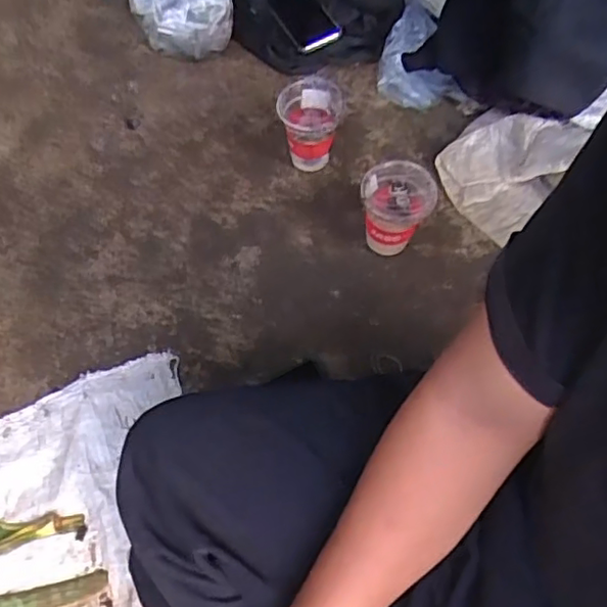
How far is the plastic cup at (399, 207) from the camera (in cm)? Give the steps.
Opposite edges: (395, 160), (395, 255)
Physical span ≈ 13.0 cm
Apparent span = 255 - 160 = 95 px
Focal length ≈ 630 px
Distance = focal length × physical span / apparent span = 630 × 13.0 / 95 = 86.2 cm
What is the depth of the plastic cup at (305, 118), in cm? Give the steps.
Opposite edges: (309, 76), (309, 172)
Physical span ≈ 14.2 cm
Apparent span = 172 - 76 = 96 px
Distance = focal length × physical span / apparent span = 630 × 14.2 / 96 = 93.2 cm
